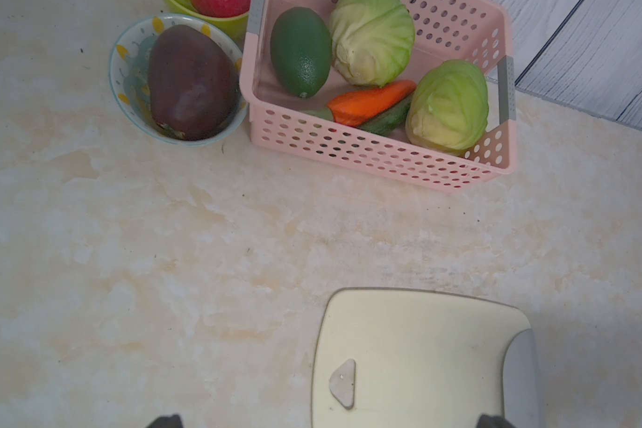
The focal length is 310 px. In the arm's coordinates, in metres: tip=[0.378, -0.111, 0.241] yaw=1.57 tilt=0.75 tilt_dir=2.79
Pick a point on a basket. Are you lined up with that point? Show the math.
Basket: at (375, 164)
Spot straight below the gripper: (245, 347)
Error right in the picture ≈ 0.130 m
Error up in the picture ≈ 0.181 m
Picture right, in the arm's axes = (cos(yaw), sin(yaw)) = (cos(1.57), sin(1.57)) = (0.001, 1.000)
Picture up, in the arm's axes = (-sin(yaw), cos(yaw)) = (-1.000, 0.001)
Move = error right × picture right + error up × picture up = 0.130 × (0.001, 1.000) + 0.181 × (-1.000, 0.001) = (-0.181, 0.130) m
Target = tip + move = (0.378, -0.111) + (-0.181, 0.130) = (0.197, 0.019) m
Distance to move = √((-0.181)² + 0.130²) = 0.223 m
Lined up (within 0.02 m)? 0.223 ≥ 0.02, so no
